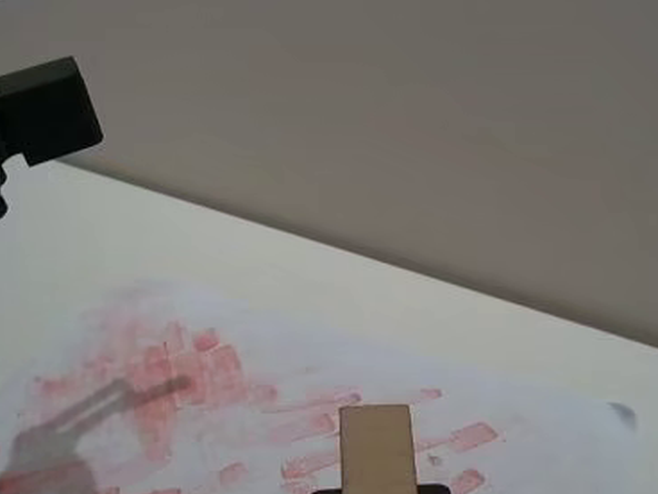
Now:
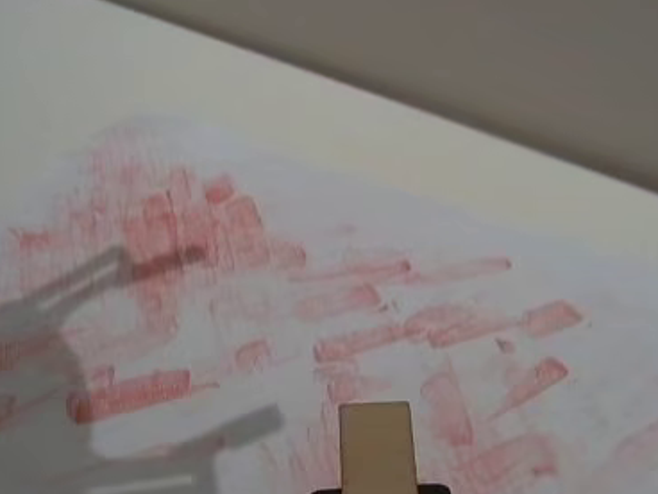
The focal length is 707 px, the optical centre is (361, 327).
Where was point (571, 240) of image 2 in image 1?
[489, 372]
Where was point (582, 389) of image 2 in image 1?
[495, 492]
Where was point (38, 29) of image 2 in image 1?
[59, 210]
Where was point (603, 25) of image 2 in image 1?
[502, 207]
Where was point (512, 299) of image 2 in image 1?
[441, 422]
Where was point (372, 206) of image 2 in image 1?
[330, 350]
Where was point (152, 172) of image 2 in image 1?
[152, 327]
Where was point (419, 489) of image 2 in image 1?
on the gripper
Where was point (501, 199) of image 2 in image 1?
[434, 341]
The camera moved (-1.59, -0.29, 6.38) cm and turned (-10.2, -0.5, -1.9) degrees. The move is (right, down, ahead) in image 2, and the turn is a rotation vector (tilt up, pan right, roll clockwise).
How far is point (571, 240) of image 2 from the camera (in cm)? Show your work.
In image 1: (489, 372)
Lens distortion: small
Without the rotation = (489, 372) rotated by (10.2, 0.5, 1.9) degrees = (496, 250)
Disparity in x = 496 - 571 = -75 px
Pixels from centre = 496 - 361 = 135 px
Depth = (focal length * move right - pixels from centre * move ahead) / disparity = (707 * (-1.59) - 135 * 6.38) / (-75) = (-1124.13 - 861.3) / (-75) = -1985.43 / (-75) = 26.5 cm
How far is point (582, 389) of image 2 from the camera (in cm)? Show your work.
In image 1: (495, 492)
Lens distortion: small
Without the rotation = (495, 492) rotated by (10.2, 0.5, 1.9) degrees = (495, 368)
Disparity in x = 495 - 582 = -87 px
Pixels from centre = 495 - 361 = 134 px
Depth = (focal length * move right - pixels from centre * move ahead) / disparity = (707 * (-1.59) - 134 * 6.38) / (-87) = (-1124.13 - 854.92) / (-87) = -1979.05 / (-87) = 22.7 cm
